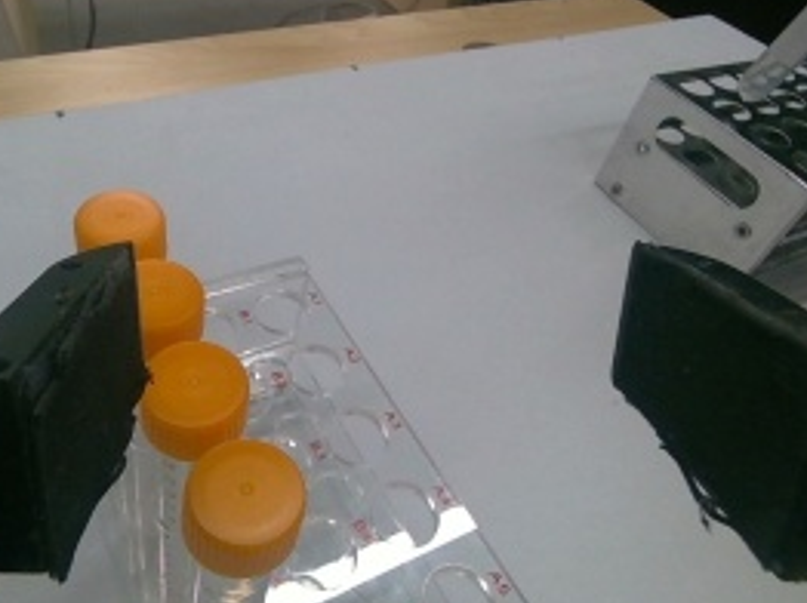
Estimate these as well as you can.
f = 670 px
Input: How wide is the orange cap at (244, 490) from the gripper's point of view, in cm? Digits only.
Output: 1.9
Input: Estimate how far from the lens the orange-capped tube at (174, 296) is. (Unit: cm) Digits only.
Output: 13.9
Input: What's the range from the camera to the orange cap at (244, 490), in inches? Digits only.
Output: 4.4
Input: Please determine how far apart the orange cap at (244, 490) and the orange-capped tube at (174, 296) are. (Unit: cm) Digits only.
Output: 4.5
